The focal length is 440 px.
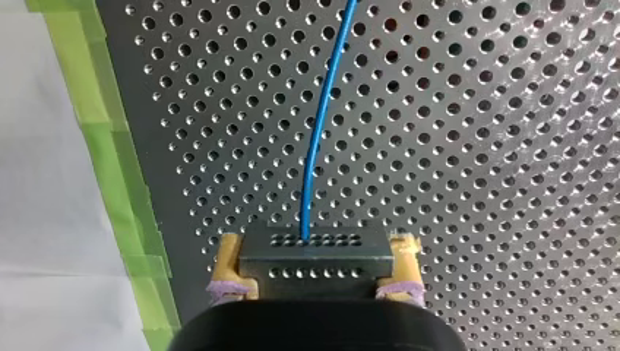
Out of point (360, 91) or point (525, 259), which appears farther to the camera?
point (525, 259)

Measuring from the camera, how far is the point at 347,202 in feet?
1.149

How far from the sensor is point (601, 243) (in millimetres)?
344

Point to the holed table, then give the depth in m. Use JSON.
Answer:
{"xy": [474, 182], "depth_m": 0.330}

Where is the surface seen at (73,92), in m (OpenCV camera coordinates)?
(-0.177, -0.071, 0.330)

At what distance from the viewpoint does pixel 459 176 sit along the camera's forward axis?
32.9 cm

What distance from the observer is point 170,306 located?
0.427 metres

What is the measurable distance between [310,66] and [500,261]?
21.9cm

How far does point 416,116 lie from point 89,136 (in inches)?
9.85

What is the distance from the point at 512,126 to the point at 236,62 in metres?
0.199

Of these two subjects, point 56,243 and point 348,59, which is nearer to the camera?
point 348,59

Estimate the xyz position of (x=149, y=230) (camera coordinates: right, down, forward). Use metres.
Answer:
(-0.141, 0.037, 0.385)

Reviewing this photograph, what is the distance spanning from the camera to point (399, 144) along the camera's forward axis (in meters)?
0.323

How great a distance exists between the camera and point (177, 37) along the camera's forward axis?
0.301m

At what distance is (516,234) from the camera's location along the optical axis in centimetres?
35.3

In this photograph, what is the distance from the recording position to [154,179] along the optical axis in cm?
35.9

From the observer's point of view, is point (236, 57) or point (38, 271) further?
point (38, 271)

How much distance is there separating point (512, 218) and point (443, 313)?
4.32 inches

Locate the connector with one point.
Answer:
[315, 253]
